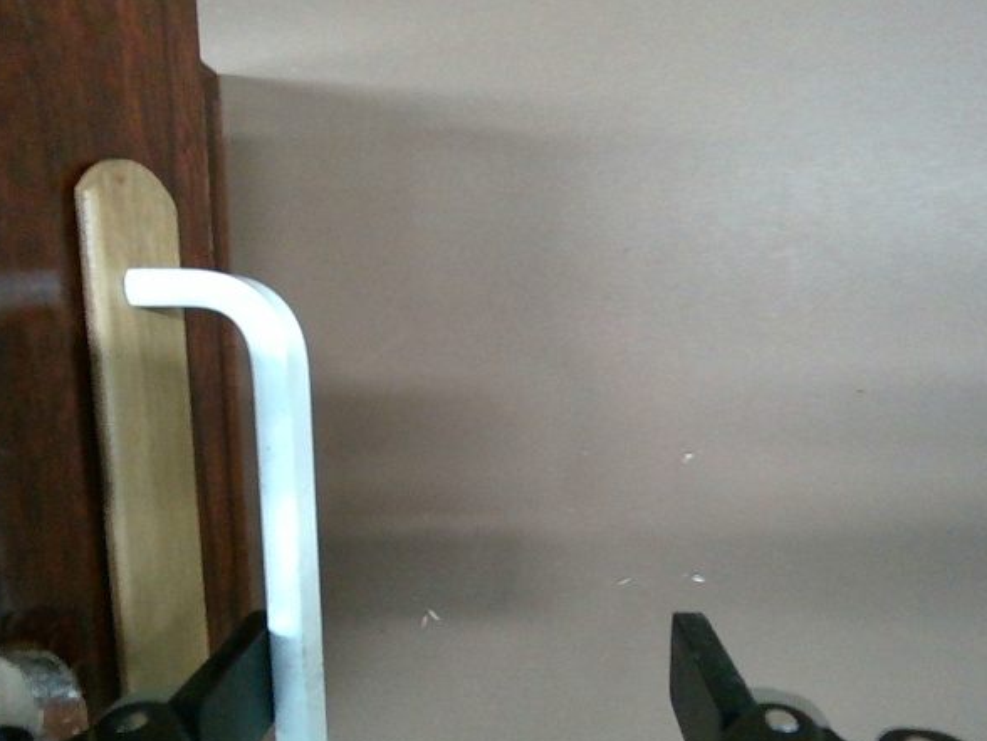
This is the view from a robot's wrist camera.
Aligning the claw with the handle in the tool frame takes 39 mm left and 83 mm up.
